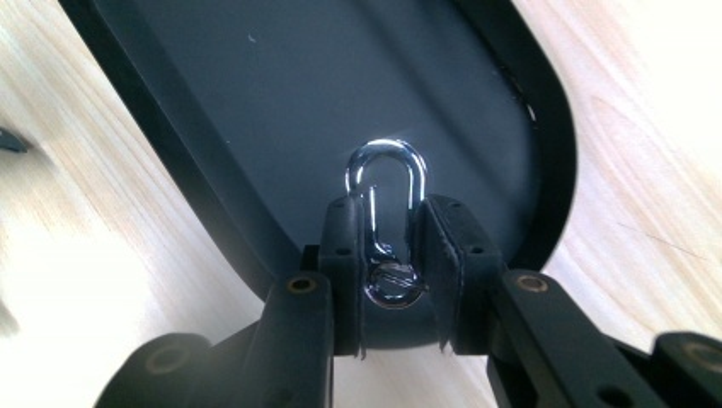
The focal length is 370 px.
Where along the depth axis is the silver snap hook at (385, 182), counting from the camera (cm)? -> 17.8 centimeters, roughly.
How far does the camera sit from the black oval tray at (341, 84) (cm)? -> I'd say 17.9 centimeters.
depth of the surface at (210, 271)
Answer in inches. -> Its depth is about 7.1 inches.
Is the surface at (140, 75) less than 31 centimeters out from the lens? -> Yes.
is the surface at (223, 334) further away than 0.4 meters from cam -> No.
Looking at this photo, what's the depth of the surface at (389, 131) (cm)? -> Estimated at 17.8 centimeters.
